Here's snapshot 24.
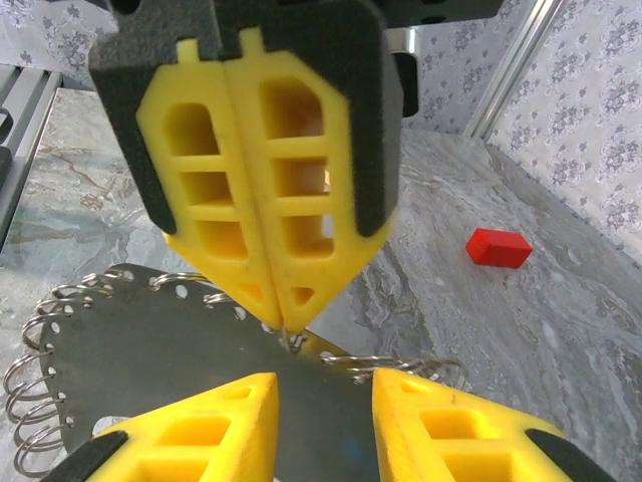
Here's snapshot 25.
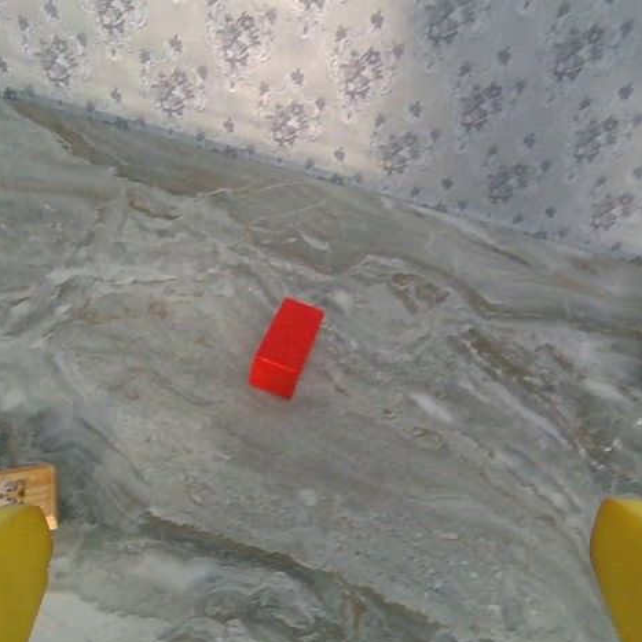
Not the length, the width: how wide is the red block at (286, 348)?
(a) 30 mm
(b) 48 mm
a
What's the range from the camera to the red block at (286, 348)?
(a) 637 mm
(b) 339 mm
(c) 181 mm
b
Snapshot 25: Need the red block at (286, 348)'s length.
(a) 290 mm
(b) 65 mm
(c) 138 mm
b
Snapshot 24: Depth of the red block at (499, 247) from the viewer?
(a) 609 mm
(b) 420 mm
b
